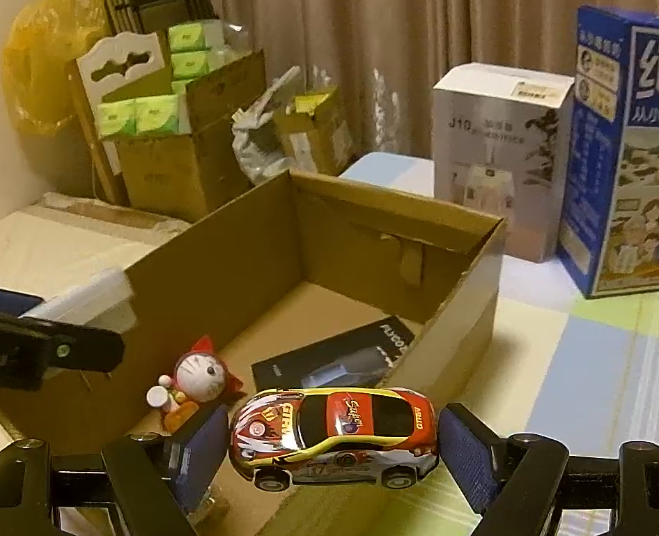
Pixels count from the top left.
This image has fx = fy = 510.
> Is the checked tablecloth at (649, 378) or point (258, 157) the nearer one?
checked tablecloth at (649, 378)
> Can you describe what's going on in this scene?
A gripper is holding a colorful toy car at an open cardboard box that has a few items inside. The box sits on a table with a checked cloth, near some product boxes. Behind it are more cartons, green packages, a yellow plastic bag and a brown curtain.
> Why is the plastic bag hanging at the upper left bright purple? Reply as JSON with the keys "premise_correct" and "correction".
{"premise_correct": false, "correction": "The plastic bag at the upper left is yellow, not purple."}
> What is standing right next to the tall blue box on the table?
A white box marked J10.
